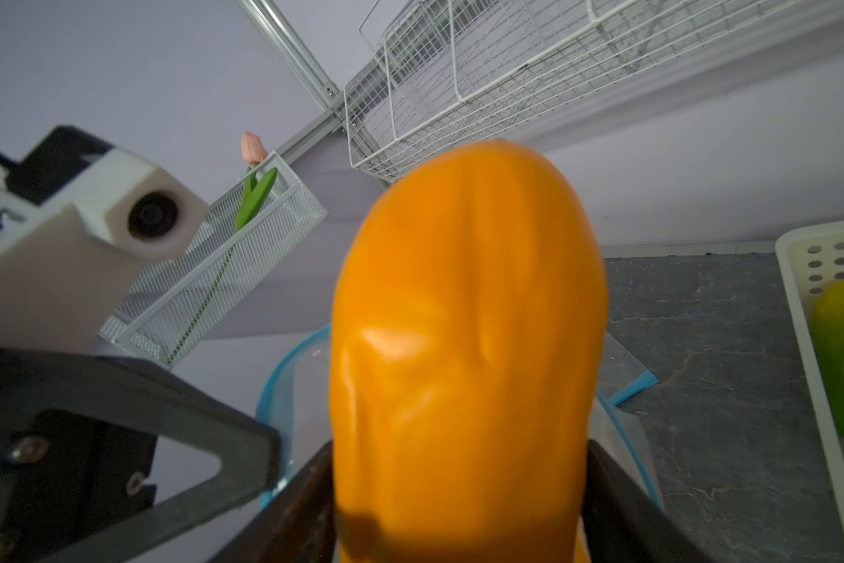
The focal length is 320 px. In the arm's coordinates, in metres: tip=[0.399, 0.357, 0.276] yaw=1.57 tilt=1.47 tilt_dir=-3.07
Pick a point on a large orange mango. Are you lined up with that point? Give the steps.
Large orange mango: at (469, 318)
Going straight down, the gripper lands at: (458, 462)
Error right in the picture ≈ 0.031 m
Error up in the picture ≈ -0.001 m
Picture right, in the arm's axes = (cos(yaw), sin(yaw)) = (cos(1.57), sin(1.57)) = (0.001, 1.000)
Picture up, in the arm's axes = (-sin(yaw), cos(yaw)) = (-1.000, 0.001)
Move = error right × picture right + error up × picture up = 0.031 × (0.001, 1.000) + (-0.001) × (-1.000, 0.001) = (0.001, 0.031) m
Target = tip + move = (0.399, 0.357) + (0.001, 0.031) = (0.400, 0.388) m
Length of the move = √(0.001² + 0.031²) = 0.031 m
Lined up (within 0.02 m)? 0.031 ≥ 0.02, so no
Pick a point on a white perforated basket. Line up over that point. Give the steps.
White perforated basket: at (835, 251)
Going straight down, the gripper lands at: (458, 462)
Error right in the picture ≈ 0.233 m
Error up in the picture ≈ 0.178 m
Picture right, in the arm's axes = (cos(yaw), sin(yaw)) = (cos(1.57), sin(1.57)) = (0.001, 1.000)
Picture up, in the arm's axes = (-sin(yaw), cos(yaw)) = (-1.000, 0.001)
Move = error right × picture right + error up × picture up = 0.233 × (0.001, 1.000) + 0.178 × (-1.000, 0.001) = (-0.178, 0.233) m
Target = tip + move = (0.399, 0.357) + (-0.178, 0.233) = (0.221, 0.590) m
Length of the move = √((-0.178)² + 0.233²) = 0.293 m
Lined up to begin with (within 0.02 m)? 0.293 ≥ 0.02, so no
